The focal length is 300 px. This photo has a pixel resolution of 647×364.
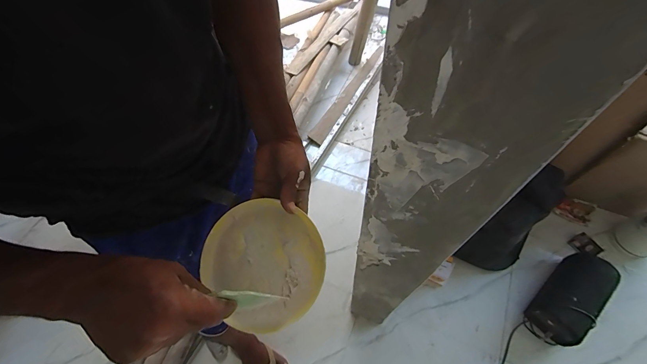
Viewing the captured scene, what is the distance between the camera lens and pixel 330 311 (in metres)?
1.134

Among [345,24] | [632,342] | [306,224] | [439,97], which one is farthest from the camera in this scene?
[345,24]

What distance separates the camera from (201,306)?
0.279m

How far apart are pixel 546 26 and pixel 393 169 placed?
0.155 meters

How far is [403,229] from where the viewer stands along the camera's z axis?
0.372m

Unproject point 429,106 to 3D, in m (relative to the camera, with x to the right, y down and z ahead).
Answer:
(0.071, -0.051, 0.200)

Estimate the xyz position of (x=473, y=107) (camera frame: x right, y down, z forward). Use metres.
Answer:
(0.094, -0.047, 0.188)

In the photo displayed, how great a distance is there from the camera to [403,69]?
0.182m

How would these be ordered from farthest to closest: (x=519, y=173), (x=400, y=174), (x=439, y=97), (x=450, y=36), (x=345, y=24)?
(x=345, y=24) → (x=400, y=174) → (x=519, y=173) → (x=439, y=97) → (x=450, y=36)

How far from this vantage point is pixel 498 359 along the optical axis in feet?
3.437

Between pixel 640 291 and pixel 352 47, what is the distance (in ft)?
5.570

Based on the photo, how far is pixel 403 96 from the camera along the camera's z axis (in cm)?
20.0

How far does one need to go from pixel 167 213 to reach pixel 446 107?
0.419 meters

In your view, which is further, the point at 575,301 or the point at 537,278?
the point at 537,278

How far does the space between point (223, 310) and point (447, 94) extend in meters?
0.277

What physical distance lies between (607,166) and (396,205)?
3.984ft

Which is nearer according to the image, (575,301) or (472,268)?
(575,301)

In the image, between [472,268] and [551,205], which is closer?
[551,205]

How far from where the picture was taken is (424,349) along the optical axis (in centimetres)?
107.1

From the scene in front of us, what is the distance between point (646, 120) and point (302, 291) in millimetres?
1099

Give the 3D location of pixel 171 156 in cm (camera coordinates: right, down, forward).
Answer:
(-18.6, -3.2, 37.0)

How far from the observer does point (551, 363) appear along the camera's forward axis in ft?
3.392

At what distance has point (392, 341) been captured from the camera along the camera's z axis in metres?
1.089
